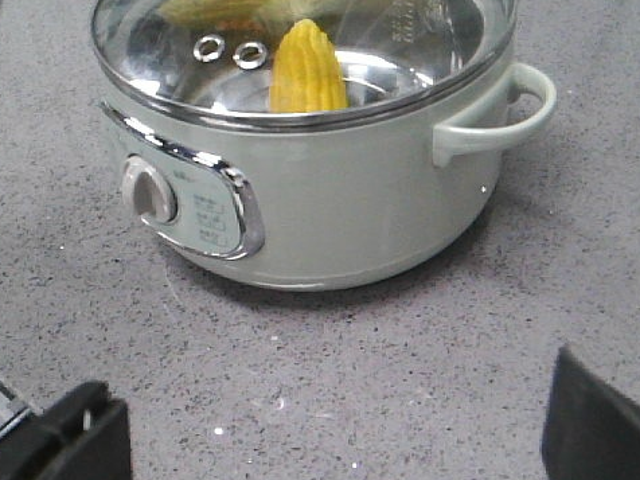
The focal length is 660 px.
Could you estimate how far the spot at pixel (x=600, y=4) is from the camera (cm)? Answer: I'd say 63.5 cm.
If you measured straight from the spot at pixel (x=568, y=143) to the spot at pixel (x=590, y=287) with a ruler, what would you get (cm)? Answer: Around 14.1 cm, point to point.
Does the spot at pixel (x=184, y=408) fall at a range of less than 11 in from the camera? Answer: no
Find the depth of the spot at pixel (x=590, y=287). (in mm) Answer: Roughly 402 mm.
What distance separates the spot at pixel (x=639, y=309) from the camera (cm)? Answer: Approximately 38.8 cm.
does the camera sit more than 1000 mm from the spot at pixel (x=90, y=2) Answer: no
